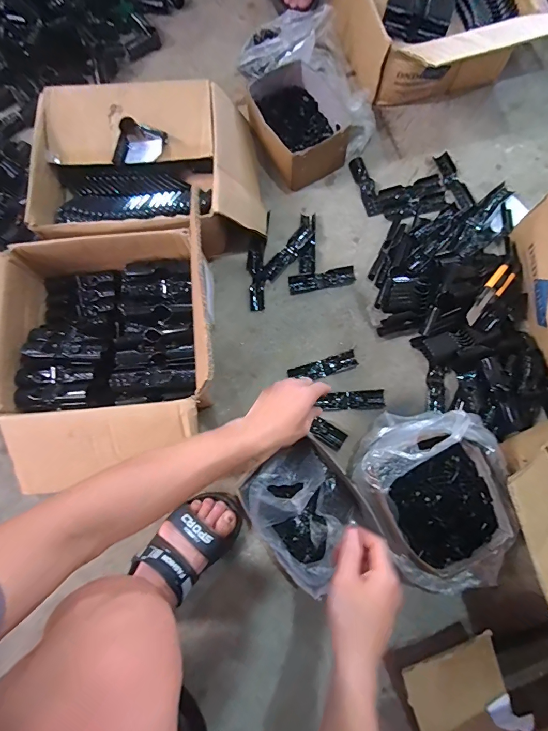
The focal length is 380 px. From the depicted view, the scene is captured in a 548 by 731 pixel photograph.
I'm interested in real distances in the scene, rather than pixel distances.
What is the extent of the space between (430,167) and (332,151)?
8.57 inches

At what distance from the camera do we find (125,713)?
244 mm

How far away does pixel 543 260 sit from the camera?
0.635 metres

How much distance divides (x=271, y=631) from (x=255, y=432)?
39.4 cm

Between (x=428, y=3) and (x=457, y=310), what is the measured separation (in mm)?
618

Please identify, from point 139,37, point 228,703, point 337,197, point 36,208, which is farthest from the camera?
point 139,37

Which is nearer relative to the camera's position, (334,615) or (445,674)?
(334,615)

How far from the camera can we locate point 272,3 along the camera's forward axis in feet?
2.918

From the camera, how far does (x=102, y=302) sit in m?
0.715

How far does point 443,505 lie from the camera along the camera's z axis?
0.610m

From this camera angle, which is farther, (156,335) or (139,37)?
(139,37)

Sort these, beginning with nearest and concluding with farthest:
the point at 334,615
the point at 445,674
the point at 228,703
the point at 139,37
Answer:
the point at 334,615
the point at 445,674
the point at 228,703
the point at 139,37

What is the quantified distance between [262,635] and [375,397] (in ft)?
1.455

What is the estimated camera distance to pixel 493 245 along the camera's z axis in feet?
2.446

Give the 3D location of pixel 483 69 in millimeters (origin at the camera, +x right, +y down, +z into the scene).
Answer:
(422, -598, 767)

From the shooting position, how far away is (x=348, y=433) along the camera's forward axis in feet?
2.232

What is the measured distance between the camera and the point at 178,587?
22.20 inches

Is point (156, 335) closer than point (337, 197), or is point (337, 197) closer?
point (156, 335)

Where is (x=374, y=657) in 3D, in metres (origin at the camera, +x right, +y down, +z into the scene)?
(0.096, 0.280, 0.365)

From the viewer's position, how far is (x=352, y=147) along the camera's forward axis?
0.787 metres

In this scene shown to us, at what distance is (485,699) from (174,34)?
1.416 metres

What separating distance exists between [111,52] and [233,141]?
15.68 inches

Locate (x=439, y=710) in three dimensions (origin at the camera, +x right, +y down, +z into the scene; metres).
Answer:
(0.238, 0.495, 0.545)
